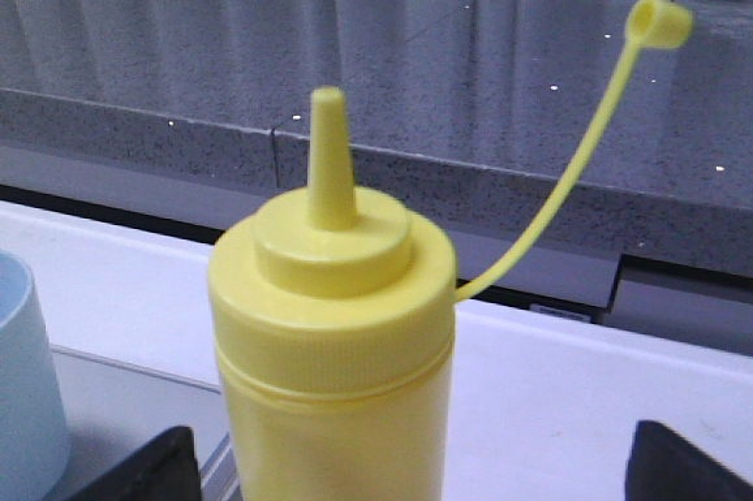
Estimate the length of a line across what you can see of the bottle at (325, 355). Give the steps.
Actual size ≈ 5.5 cm
Edges: (218, 355), (450, 355)
Apparent size = 450 − 218 = 232 px
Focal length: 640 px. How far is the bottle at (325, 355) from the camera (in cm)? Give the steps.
Distance from the camera = focal length × actual size / apparent size = 640 × 5.5 / 232 = 15.2 cm
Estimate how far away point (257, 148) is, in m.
0.410
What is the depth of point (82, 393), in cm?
29.3
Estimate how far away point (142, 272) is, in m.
0.444
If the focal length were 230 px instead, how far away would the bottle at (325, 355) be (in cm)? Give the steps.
Distance from the camera = focal length × actual size / apparent size = 230 × 5.5 / 232 = 5.5 cm
